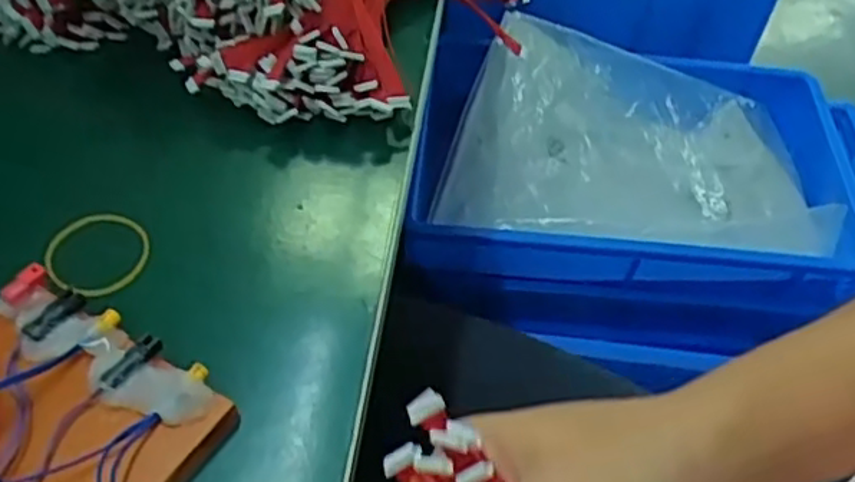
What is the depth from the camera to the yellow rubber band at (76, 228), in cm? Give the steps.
Opposite edges: (43, 255), (149, 255)
Physical span across the view ≈ 5.1 cm
Span in pixels = 149 − 43 = 106 px
Focal length ≈ 820 px
Distance = focal length × physical span / span in pixels = 820 × 5.1 / 106 = 39.5 cm
